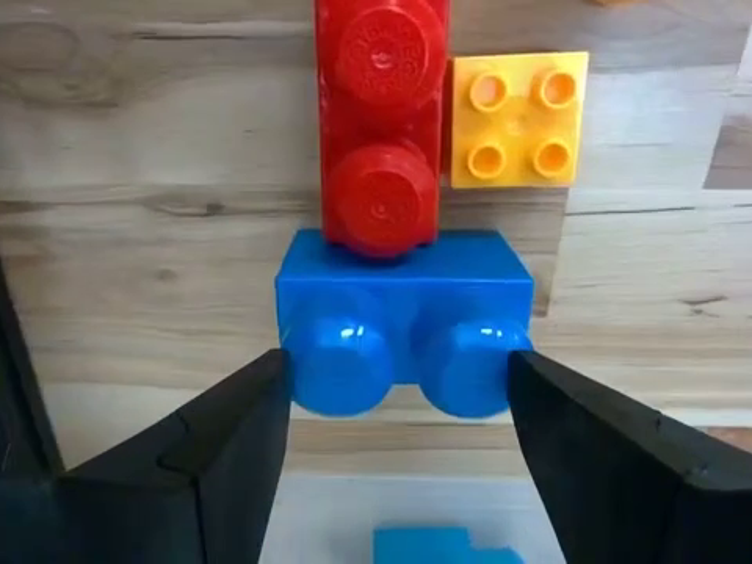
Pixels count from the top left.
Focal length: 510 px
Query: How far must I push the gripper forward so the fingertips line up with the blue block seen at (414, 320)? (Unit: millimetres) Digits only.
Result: 12
